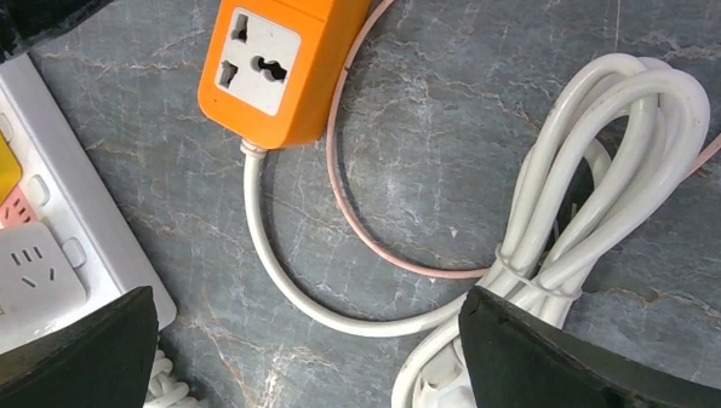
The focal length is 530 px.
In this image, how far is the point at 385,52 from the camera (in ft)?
0.728

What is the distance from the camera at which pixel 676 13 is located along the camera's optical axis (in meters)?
0.183

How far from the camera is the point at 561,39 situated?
197mm

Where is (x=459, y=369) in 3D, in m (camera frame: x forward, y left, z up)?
(0.203, -0.038, -0.064)

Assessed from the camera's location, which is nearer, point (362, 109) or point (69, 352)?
point (69, 352)

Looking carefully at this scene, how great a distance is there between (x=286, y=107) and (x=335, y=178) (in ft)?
0.149

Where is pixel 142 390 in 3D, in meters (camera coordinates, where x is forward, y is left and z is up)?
(0.129, 0.057, -0.048)

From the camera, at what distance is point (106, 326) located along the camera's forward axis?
0.106 metres

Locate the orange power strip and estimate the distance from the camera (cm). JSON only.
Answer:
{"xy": [287, 42], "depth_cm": 20.4}

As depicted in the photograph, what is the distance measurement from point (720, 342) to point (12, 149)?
1.145 ft

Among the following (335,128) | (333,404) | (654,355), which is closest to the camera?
(654,355)

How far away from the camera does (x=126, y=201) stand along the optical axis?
0.298m

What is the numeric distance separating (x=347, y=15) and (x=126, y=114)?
15.0 centimetres

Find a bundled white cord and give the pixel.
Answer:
(579, 224)

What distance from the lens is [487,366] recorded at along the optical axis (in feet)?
0.415

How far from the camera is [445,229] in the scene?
22.7 centimetres

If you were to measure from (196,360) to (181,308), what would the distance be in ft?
0.109

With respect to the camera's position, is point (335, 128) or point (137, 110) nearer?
point (335, 128)

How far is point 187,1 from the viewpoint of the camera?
255mm
